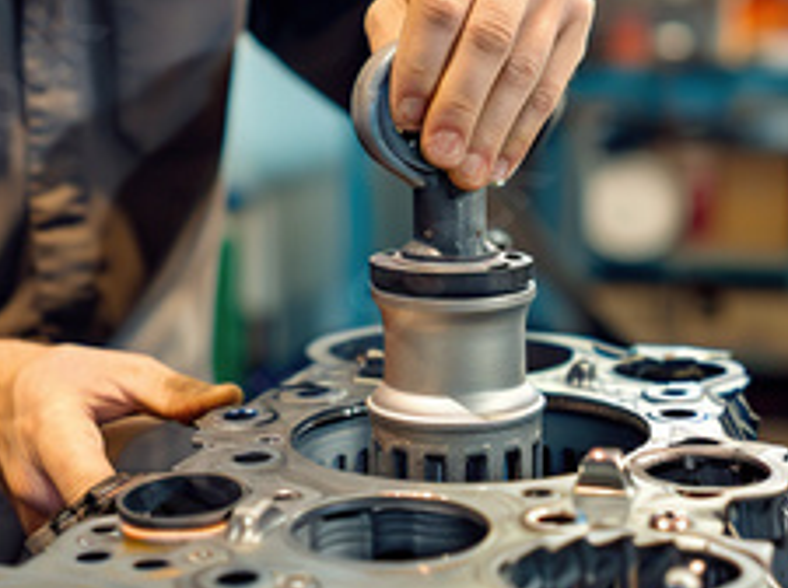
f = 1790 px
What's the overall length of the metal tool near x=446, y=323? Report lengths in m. 0.172 metres
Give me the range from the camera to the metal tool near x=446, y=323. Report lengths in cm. 70.3 centimetres
